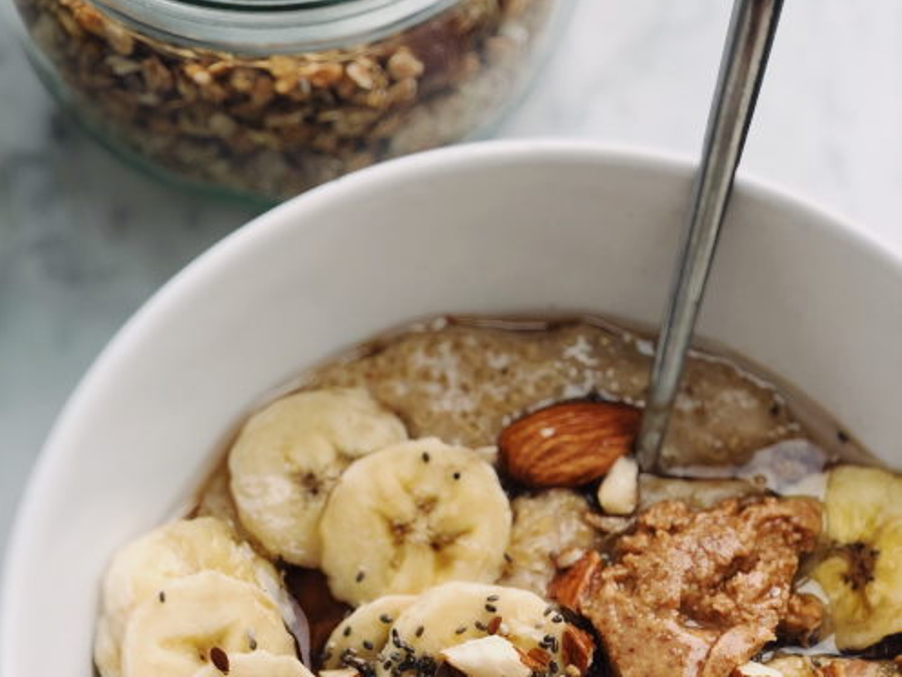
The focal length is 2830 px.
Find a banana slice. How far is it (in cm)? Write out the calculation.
Pixel: (413, 521)
Edges: (322, 550), (504, 494)
Apparent size = √((504 − 322)² + (550 − 494)²) = 190 px
Real size ≈ 3.0 cm
Depth = focal length × real size ÷ apparent size = 2830 × 3.0 ÷ 190 = 44.7 cm
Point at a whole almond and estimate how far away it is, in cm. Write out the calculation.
Pixel: (568, 443)
Edges: (501, 459), (639, 424)
Apparent size = √((639 − 501)² + (459 − 424)²) = 142 px
Real size ≈ 2.2 cm
Depth = focal length × real size ÷ apparent size = 2830 × 2.2 ÷ 142 = 43.8 cm
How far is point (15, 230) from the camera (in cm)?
48.8
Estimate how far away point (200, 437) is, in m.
0.448
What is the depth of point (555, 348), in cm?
45.4
